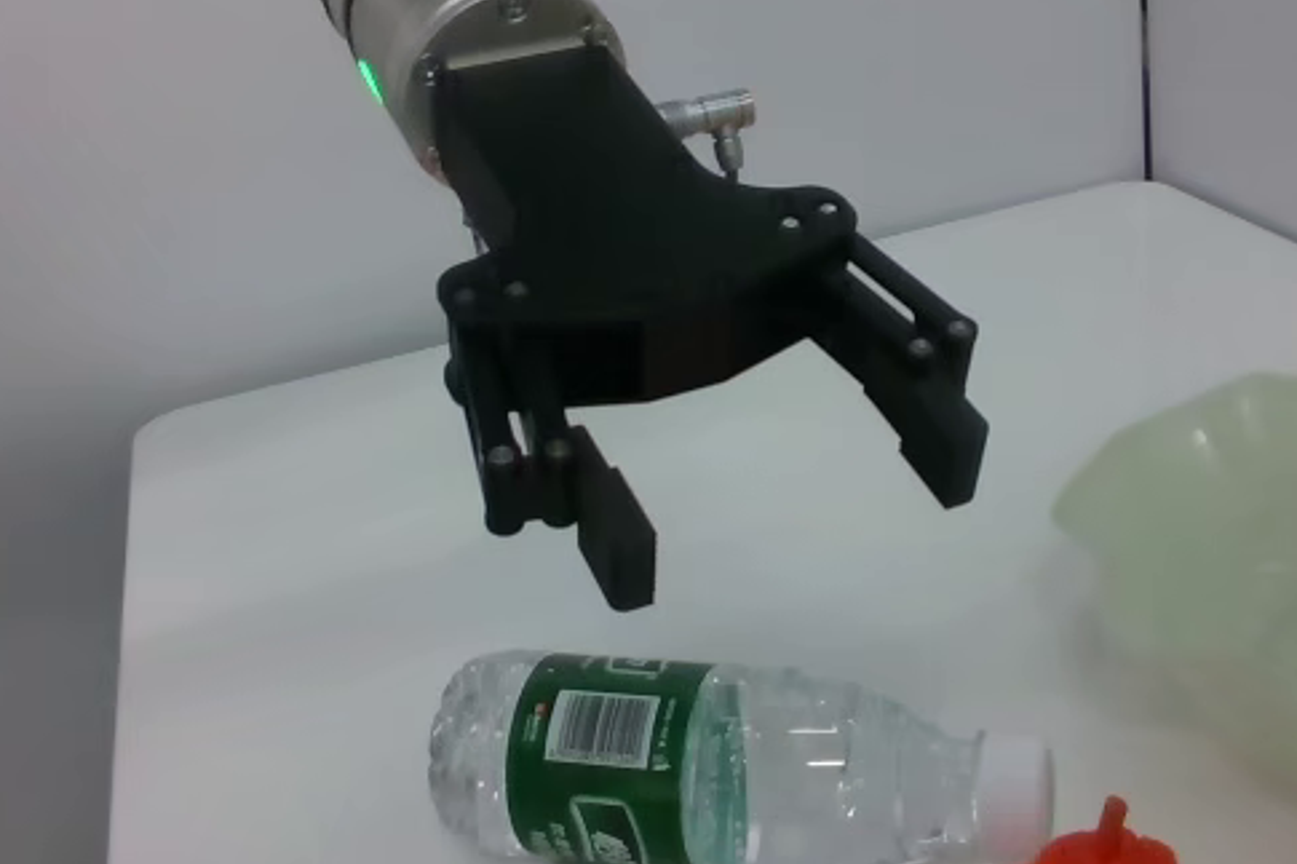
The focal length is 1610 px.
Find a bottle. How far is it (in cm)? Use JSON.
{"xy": [784, 779], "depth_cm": 45.2}
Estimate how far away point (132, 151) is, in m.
0.819
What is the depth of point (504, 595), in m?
0.642
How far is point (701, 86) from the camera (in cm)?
88.6
